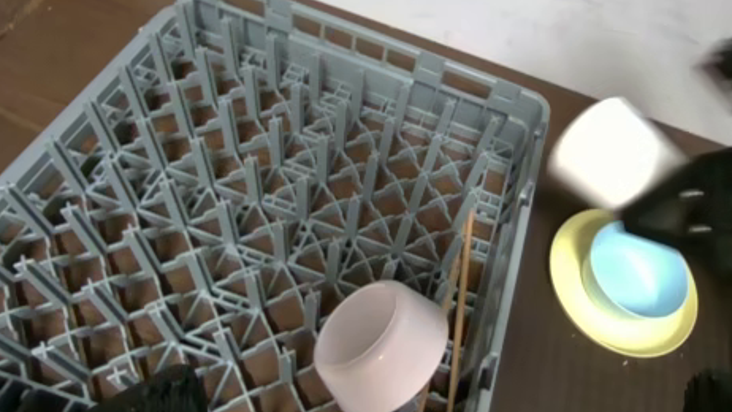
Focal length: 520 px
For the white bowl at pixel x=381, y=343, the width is 10.8 centimeters.
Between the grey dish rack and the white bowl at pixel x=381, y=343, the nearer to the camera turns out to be the white bowl.
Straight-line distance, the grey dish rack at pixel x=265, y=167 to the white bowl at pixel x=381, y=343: 28.1 centimeters.
